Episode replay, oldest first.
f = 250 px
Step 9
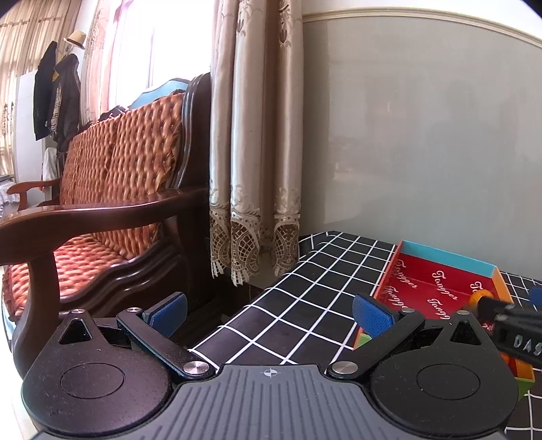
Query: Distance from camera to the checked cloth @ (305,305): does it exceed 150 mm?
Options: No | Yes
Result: Yes
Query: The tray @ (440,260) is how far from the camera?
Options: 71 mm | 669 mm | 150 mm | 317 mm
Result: 317 mm
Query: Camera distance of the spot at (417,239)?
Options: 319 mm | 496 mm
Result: 496 mm
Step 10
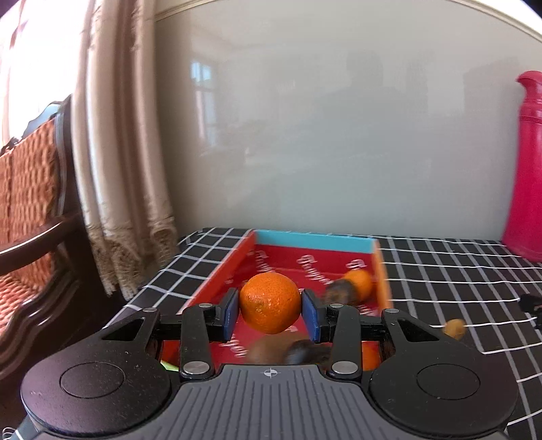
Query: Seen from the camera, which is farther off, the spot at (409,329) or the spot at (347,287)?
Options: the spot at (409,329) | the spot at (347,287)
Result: the spot at (347,287)
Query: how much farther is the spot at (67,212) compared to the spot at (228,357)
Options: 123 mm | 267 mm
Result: 267 mm
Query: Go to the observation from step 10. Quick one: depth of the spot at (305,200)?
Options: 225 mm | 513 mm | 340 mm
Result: 513 mm
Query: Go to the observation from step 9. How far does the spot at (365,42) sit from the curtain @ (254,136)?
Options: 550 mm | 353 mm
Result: 353 mm
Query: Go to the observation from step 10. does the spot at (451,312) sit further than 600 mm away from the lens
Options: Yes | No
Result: No
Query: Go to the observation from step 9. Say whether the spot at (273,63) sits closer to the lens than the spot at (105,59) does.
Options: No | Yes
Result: Yes
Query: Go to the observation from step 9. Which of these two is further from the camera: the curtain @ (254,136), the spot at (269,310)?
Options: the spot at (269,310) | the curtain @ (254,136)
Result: the curtain @ (254,136)
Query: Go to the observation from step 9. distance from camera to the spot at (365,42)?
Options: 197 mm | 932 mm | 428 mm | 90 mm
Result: 428 mm
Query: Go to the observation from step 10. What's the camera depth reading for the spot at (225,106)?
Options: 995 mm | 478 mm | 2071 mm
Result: 478 mm
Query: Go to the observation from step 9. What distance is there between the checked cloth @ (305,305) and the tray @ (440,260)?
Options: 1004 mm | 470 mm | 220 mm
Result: 220 mm
